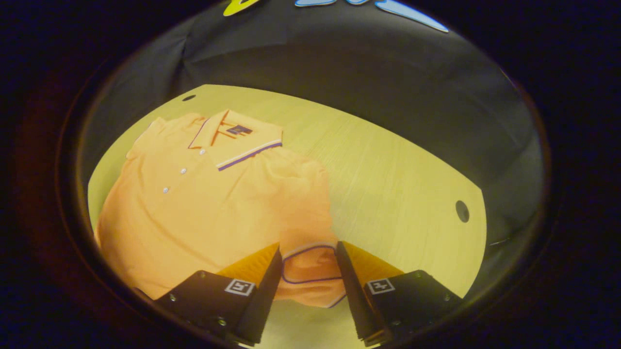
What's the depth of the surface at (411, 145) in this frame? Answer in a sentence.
The depth is 11.5 inches.
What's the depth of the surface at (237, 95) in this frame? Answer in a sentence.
The depth is 14.0 inches.
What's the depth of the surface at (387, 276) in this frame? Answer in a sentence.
The depth is 2.8 inches.
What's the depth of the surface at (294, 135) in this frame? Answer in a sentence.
The depth is 9.9 inches.
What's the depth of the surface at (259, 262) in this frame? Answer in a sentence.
The depth is 3.8 inches.
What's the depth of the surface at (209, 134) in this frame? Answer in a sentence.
The depth is 8.7 inches.
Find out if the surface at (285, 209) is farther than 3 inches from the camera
yes
